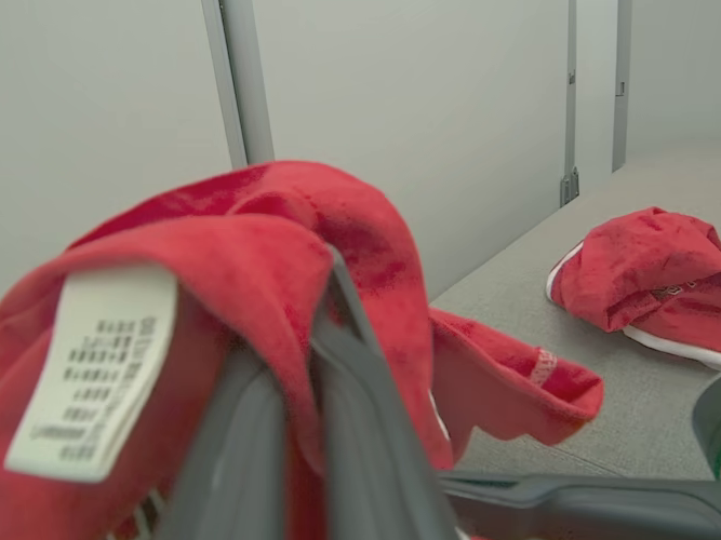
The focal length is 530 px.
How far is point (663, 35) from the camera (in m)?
1.295
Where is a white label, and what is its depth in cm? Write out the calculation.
Position in the image: (116, 309)
Opposite edges: (62, 478), (133, 264)
Size in the image = sqrt((133 - 62)^2 + (478 - 264)^2) = 225 px
Physical size: about 3.2 cm
Distance = focal length * physical size / size in the image = 530 * 3.2 / 225 = 7.5 cm
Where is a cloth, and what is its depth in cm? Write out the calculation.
Position in the image: (649, 280)
Opposite edges: (643, 342), (685, 215)
Size in the image = sqrt((685 - 643)^2 + (342 - 215)^2) = 134 px
Physical size: about 11.2 cm
Distance = focal length * physical size / size in the image = 530 * 11.2 / 134 = 44.3 cm
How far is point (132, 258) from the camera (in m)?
0.083
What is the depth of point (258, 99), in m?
0.729
